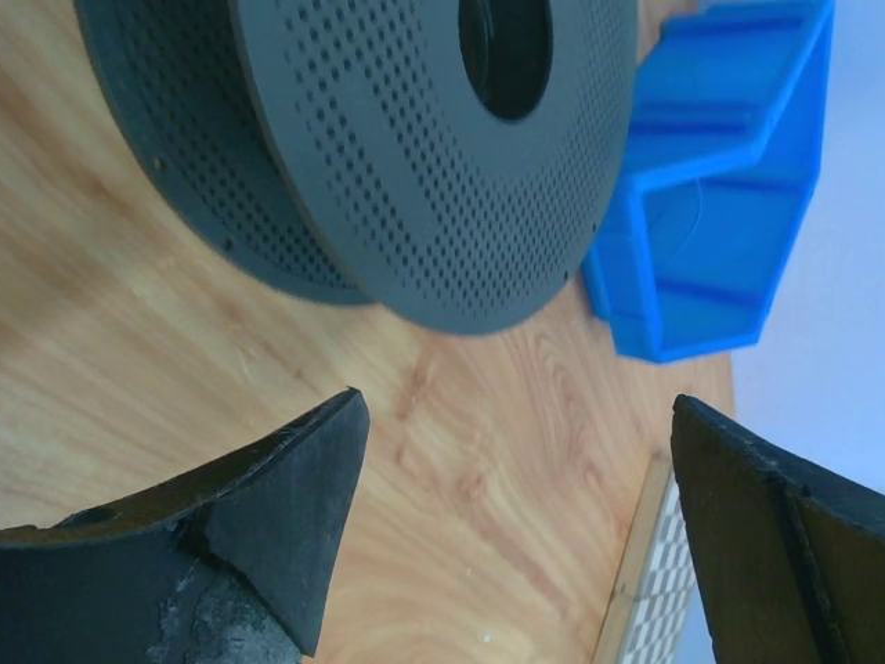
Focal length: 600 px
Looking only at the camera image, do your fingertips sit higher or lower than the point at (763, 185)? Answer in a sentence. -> In the camera image, the fingertips appear lower than the point at (763, 185).
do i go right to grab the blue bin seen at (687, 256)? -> Yes.
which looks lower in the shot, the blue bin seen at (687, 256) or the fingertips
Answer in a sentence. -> The fingertips are lower in the shot.
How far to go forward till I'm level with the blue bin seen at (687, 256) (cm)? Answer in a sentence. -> Only counting the approach direction, the blue bin seen at (687, 256) is forward of the fingertip plane by 25.8 centimeters.
